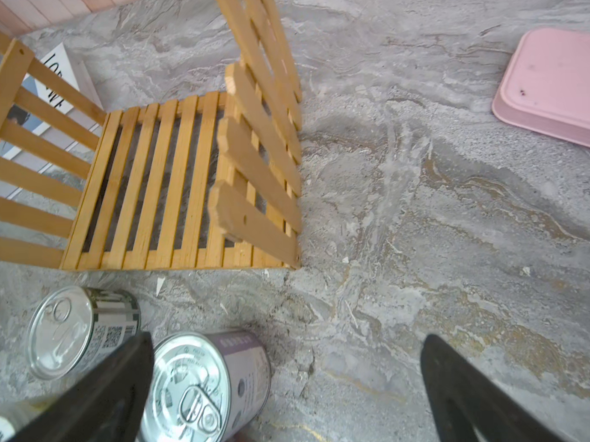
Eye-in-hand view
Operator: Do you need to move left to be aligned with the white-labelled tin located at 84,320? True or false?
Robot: True
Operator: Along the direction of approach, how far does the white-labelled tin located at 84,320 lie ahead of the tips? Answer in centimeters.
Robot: 12.0
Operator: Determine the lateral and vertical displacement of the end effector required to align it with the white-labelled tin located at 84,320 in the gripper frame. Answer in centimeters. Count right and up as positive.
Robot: [-18.6, -13.3]
